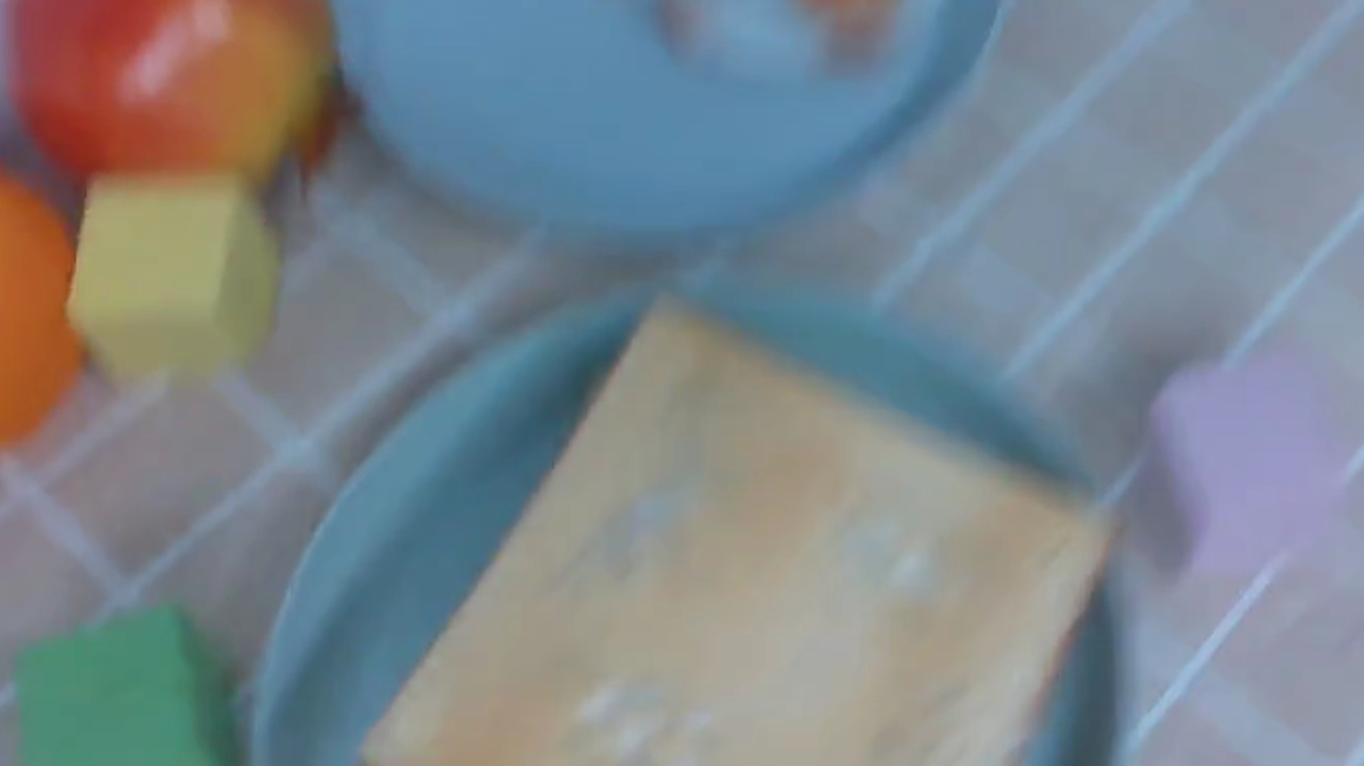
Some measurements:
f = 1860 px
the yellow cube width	5.1 cm
